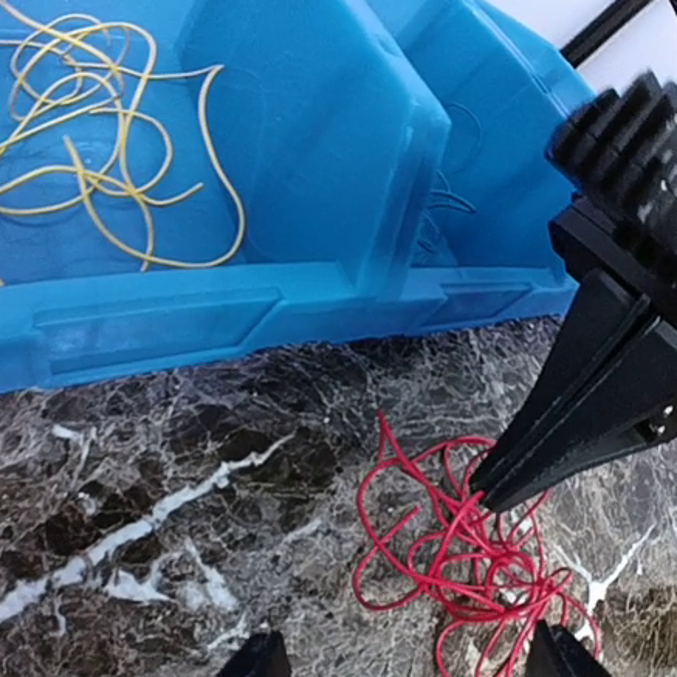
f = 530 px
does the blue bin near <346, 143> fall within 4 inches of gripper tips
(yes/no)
No
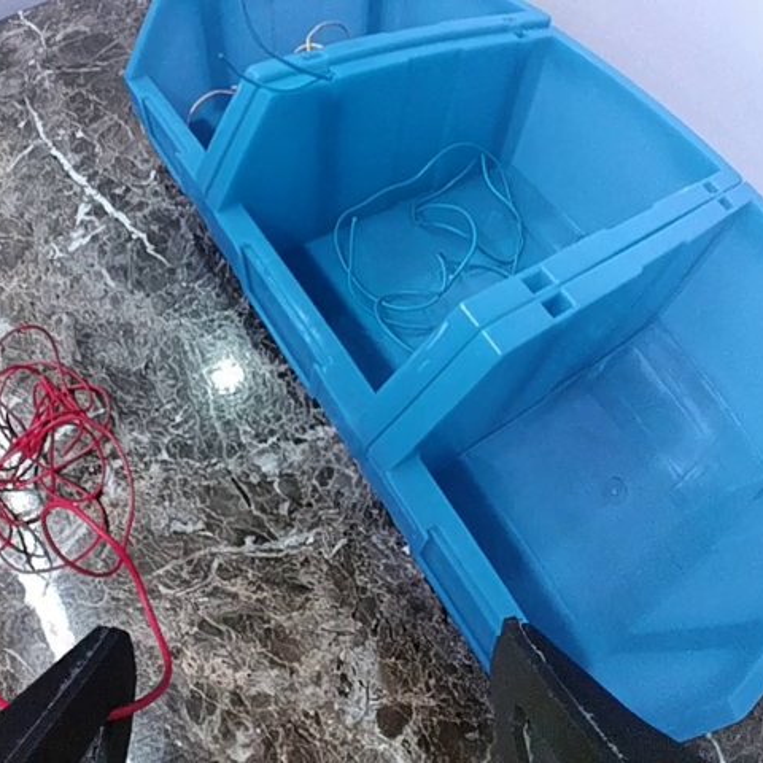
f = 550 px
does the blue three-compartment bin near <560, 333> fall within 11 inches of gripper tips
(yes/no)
Yes
